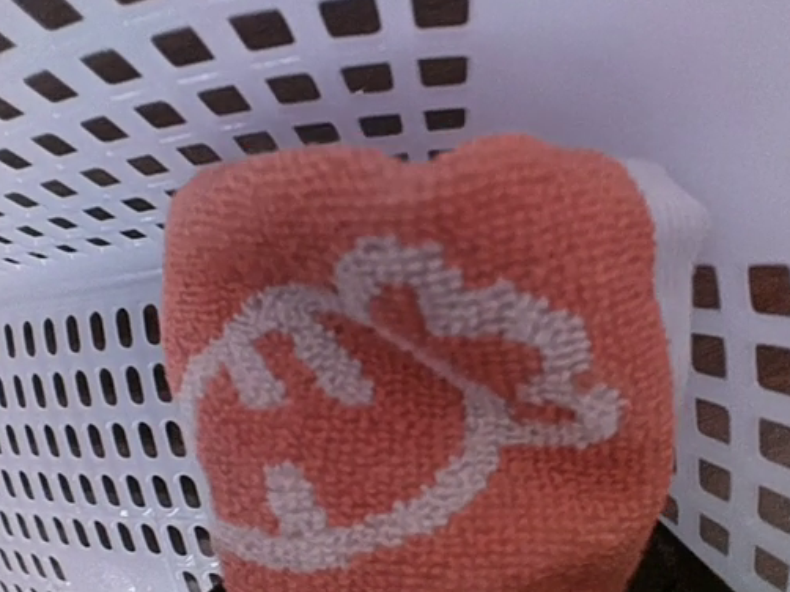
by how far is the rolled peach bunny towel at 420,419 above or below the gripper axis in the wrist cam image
Estimate: 4.8 cm up.
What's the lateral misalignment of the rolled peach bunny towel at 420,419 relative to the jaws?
About 0.6 cm left.
